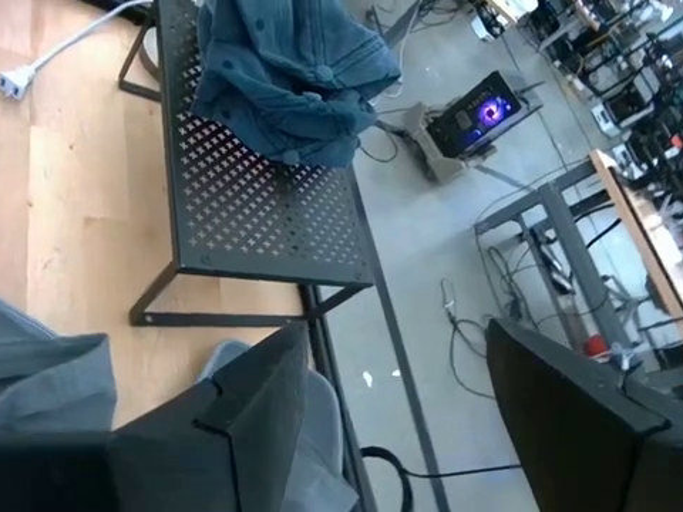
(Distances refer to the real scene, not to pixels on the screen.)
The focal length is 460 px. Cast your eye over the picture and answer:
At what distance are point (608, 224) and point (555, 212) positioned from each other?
59.7cm

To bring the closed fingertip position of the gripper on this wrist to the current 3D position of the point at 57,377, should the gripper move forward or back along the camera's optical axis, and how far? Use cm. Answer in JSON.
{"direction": "forward", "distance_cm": 23.2}

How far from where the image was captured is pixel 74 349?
360 millimetres

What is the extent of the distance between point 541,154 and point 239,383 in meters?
4.933

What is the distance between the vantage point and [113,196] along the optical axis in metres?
0.494

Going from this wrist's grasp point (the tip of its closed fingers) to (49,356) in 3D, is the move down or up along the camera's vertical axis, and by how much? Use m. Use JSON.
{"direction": "down", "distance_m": 0.058}

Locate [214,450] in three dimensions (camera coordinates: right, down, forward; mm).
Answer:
(-15, 23, 53)

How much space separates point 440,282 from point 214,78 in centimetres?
209.1

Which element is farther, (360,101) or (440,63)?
(440,63)

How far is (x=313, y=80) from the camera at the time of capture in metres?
0.406

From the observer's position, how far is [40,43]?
0.516m

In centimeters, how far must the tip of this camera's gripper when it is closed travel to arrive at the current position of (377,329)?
183.7

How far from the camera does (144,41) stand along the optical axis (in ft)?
1.971

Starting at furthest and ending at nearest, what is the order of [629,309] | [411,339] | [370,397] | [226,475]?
[629,309] > [411,339] > [370,397] > [226,475]

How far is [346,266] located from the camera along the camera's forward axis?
0.484 meters

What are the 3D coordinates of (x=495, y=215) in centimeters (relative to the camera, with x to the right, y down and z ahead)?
(97.9, -25.6, 288.7)

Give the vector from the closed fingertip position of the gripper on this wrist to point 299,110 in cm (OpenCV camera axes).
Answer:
(-5.1, -15.1, 30.8)

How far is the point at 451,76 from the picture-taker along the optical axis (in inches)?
148.25

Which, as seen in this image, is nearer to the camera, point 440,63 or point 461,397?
point 461,397

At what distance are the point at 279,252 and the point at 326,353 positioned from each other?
193 mm

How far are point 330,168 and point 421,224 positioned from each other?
203.7 cm

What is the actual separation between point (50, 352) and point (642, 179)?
9.386 ft

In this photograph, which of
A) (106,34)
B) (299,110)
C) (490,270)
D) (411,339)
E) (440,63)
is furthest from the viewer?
(440,63)

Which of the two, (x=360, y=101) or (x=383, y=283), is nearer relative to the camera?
(x=360, y=101)

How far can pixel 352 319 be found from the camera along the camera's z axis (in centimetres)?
184.3

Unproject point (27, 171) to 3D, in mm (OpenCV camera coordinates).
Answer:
(-304, -82, 449)

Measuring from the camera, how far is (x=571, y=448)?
0.072 meters
